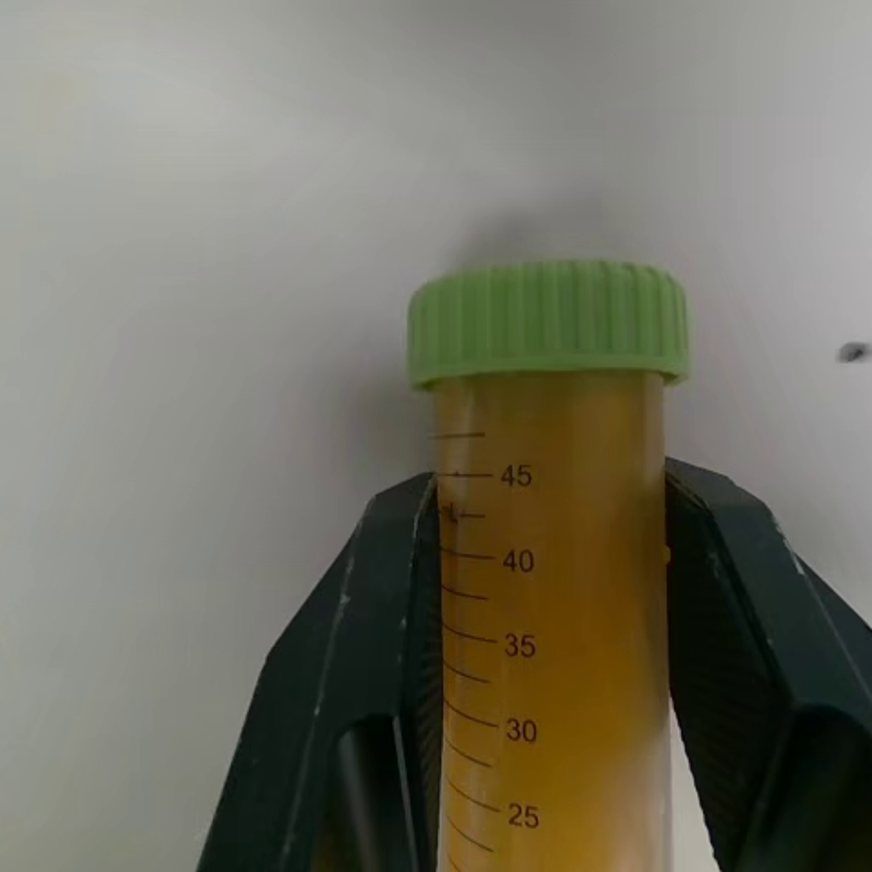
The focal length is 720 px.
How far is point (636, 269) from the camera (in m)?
0.082
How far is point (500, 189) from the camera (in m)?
0.106
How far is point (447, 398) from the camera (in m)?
0.088
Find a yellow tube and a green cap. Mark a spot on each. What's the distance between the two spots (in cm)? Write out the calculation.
Yellow tube: at (551, 602), depth ≈ 8.0 cm
Green cap: at (547, 320), depth ≈ 7.9 cm
Difference in the image plane ≈ 3.1 cm
Depth difference = 8.0 - 7.9 = 0.1 cm
Distance = sqrt(difference in the image plane^2 + depth difference^2) = sqrt(3.1^2 + 0.1^2) = 3.1 cm
